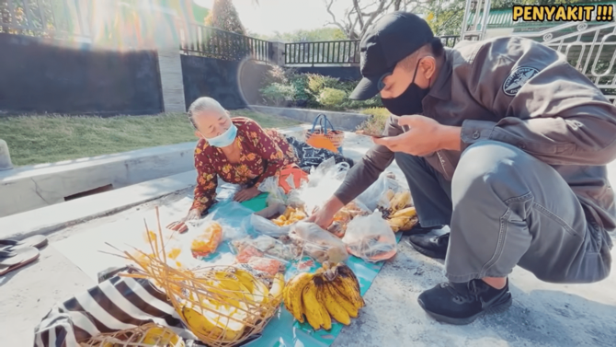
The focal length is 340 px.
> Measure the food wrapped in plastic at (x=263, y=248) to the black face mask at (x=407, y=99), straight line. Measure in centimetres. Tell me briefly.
Roughly 72.2 cm.
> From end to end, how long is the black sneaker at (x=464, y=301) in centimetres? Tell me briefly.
It's 25.1 cm long.
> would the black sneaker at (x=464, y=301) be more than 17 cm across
Nope
